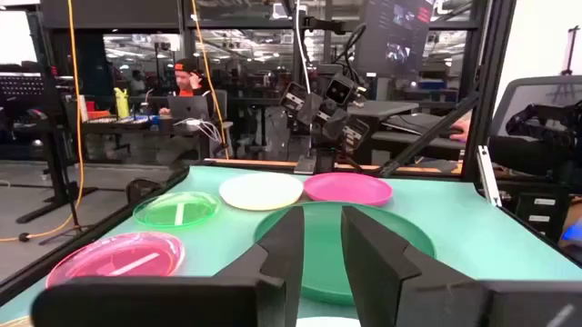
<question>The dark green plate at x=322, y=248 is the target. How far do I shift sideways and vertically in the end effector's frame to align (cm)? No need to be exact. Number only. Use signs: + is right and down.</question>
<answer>[3, 21]</answer>
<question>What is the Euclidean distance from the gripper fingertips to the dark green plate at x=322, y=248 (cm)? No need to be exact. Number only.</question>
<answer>35</answer>
